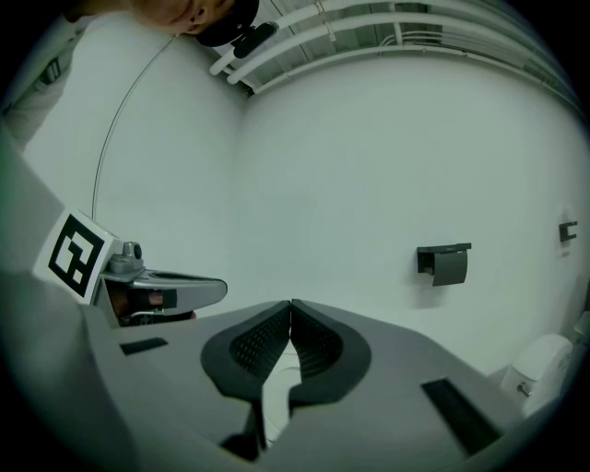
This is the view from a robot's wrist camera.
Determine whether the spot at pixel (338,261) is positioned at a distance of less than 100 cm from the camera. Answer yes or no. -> yes
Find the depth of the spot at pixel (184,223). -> The spot at pixel (184,223) sits about 64.5 cm away.
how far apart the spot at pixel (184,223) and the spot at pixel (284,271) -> That's roughly 60.3 cm.
